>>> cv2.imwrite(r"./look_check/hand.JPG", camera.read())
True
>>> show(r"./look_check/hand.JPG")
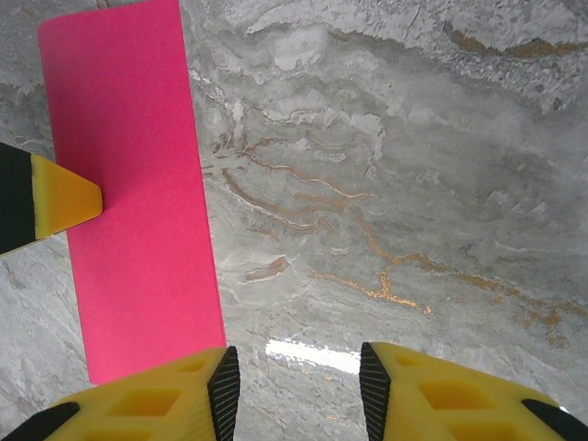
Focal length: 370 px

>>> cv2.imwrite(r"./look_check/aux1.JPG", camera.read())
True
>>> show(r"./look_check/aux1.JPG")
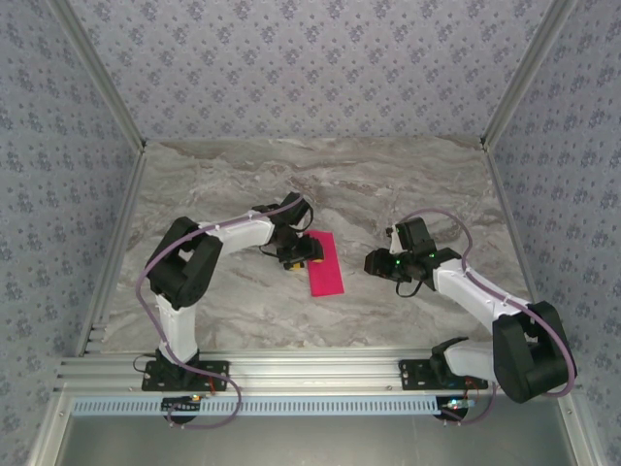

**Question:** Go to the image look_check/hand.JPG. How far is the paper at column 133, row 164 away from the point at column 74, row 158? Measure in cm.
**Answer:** 5.2

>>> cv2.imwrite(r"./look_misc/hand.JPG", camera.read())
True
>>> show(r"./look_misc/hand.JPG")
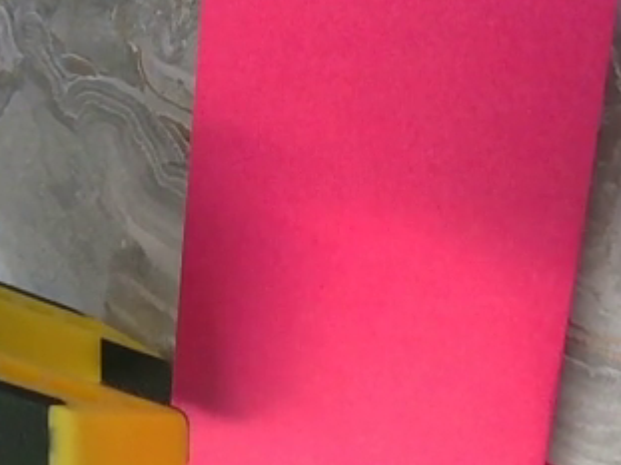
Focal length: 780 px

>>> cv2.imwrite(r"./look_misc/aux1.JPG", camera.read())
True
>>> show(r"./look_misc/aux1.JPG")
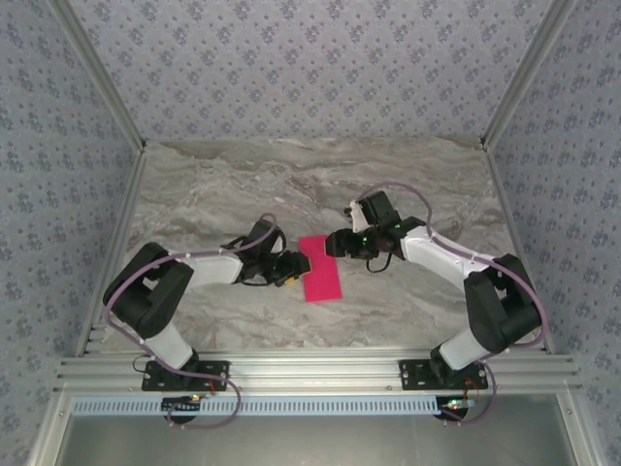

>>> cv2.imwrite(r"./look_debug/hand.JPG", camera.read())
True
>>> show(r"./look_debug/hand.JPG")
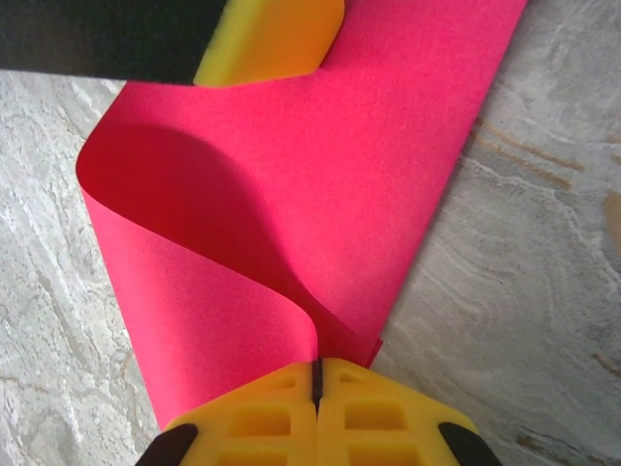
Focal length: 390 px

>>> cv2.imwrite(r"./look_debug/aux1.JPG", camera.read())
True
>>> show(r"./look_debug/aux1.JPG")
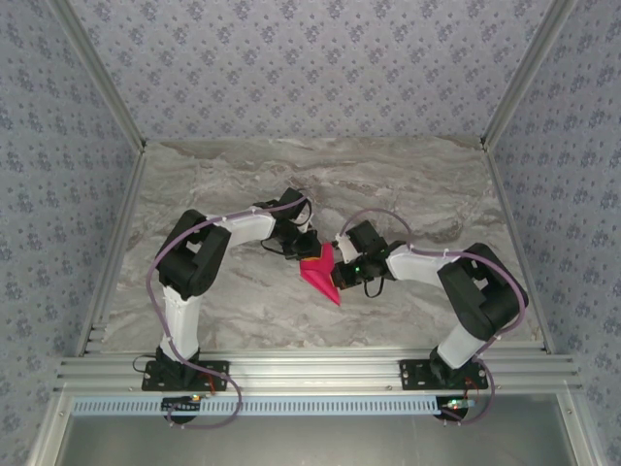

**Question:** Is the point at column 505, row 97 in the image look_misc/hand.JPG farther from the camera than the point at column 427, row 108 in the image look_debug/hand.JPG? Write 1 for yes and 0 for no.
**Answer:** 1

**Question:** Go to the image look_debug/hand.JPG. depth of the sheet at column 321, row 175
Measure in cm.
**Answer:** 9.4

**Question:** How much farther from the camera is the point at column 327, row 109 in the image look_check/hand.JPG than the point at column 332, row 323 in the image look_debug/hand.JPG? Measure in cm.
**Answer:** 5.0

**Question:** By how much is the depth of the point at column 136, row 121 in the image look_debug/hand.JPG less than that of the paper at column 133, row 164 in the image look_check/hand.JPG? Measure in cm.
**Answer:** 8.3

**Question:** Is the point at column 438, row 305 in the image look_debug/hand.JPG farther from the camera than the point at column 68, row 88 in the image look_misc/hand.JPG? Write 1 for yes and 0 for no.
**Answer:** 0

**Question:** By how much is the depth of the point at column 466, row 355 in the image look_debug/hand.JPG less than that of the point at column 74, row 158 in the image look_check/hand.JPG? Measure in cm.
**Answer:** 13.9

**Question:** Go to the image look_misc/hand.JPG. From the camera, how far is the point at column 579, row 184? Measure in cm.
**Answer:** 14.5

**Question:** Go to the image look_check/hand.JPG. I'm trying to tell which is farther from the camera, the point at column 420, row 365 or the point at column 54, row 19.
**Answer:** point at column 54, row 19

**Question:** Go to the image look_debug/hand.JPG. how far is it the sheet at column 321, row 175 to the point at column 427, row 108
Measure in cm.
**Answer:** 2.8

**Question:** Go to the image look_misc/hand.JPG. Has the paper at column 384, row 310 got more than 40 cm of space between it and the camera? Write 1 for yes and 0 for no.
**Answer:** 0

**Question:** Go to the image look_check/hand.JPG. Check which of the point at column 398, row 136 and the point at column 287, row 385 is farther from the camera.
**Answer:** point at column 287, row 385

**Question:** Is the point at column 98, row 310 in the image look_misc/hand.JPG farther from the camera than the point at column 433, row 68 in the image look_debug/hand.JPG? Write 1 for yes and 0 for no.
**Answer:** 1

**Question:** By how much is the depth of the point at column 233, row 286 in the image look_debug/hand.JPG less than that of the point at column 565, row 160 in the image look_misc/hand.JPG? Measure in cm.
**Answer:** 4.3

